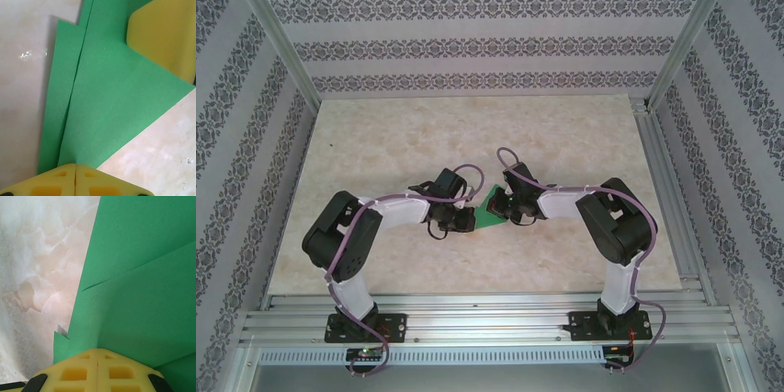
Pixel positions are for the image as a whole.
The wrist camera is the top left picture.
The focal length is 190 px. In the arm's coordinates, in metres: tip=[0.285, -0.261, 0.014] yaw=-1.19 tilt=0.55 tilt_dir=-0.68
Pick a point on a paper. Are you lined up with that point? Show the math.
Paper: at (117, 92)
Spot straight below the gripper: (74, 171)
Gap right in the picture ~ 0.024 m
Gap up in the picture ~ 0.038 m
Picture right, in the arm's axes = (cos(yaw), sin(yaw)) = (cos(-1.19), sin(-1.19)) = (0.372, -0.928)
Picture up, in the arm's axes = (-sin(yaw), cos(yaw)) = (0.928, 0.372)
Move = gap right * picture right + gap up * picture up = 0.024 * (0.372, -0.928) + 0.038 * (0.928, 0.372) = (0.044, -0.008) m
Target = tip + move = (0.285, -0.261) + (0.044, -0.008) = (0.329, -0.269) m
Distance to move = sqrt(0.044**2 + (-0.008)**2) = 0.045 m
Lined up (within 0.02 m)? 0.045 >= 0.02, so no
